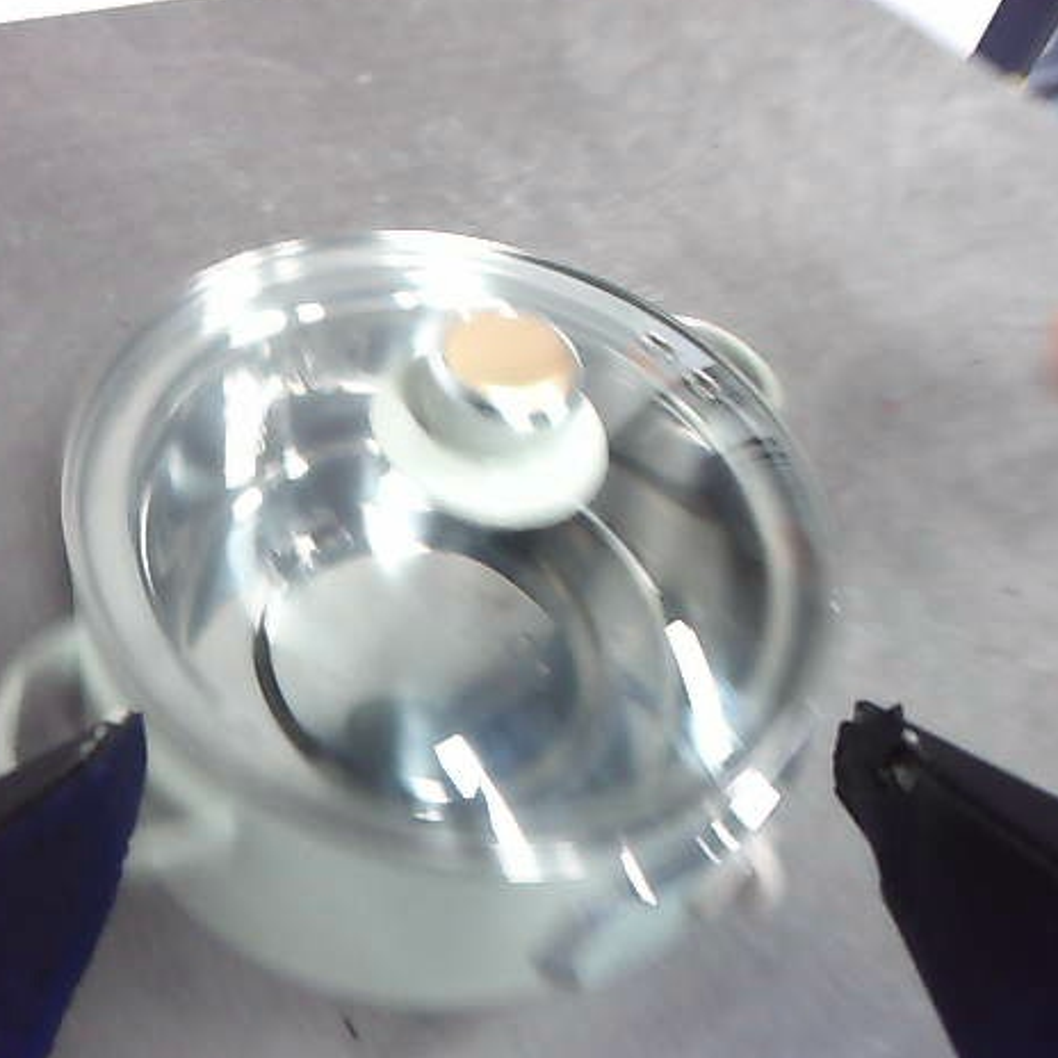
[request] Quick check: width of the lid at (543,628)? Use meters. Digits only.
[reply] 0.235
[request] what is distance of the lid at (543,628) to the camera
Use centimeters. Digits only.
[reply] 44.4
